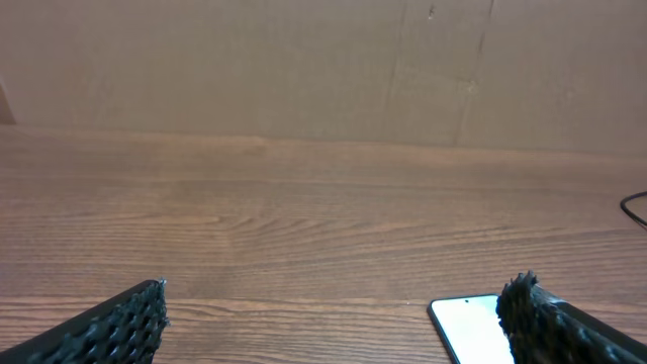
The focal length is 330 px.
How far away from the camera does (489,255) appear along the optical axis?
0.37 metres

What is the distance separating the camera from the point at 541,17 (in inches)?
21.44

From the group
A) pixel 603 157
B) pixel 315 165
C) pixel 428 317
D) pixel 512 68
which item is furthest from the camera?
pixel 603 157

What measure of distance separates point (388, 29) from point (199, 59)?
32.0 centimetres

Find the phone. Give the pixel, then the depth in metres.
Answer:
[470, 326], 0.279 metres

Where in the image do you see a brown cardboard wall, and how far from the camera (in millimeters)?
[324,61], 562 millimeters

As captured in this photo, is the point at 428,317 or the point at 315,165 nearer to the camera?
the point at 428,317

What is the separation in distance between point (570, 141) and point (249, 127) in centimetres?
63.8

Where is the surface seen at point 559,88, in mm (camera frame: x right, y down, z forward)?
(436, -175, 603)

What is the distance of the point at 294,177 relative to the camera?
493mm

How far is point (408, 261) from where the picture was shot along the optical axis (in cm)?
35.4

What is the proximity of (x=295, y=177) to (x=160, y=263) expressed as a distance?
8.84 inches

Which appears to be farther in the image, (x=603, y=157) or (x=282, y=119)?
(x=603, y=157)

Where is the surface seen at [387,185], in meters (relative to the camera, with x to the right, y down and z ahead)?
(0.094, 0.004, 0.492)

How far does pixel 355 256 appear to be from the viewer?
1.168 ft

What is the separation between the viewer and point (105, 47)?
0.53m

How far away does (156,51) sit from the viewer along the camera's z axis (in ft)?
1.77

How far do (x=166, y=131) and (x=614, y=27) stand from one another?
80.8 centimetres

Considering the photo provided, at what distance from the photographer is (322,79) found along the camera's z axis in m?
0.58
